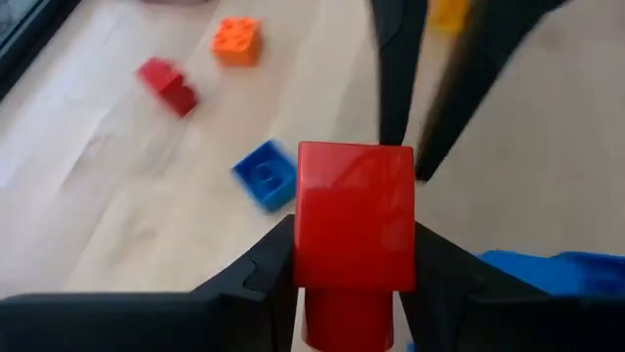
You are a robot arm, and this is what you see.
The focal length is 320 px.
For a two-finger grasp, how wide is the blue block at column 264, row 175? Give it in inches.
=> 1.2 inches.
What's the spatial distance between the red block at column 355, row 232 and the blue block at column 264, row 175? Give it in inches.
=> 4.7 inches.
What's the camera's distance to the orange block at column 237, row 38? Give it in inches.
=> 9.5 inches.
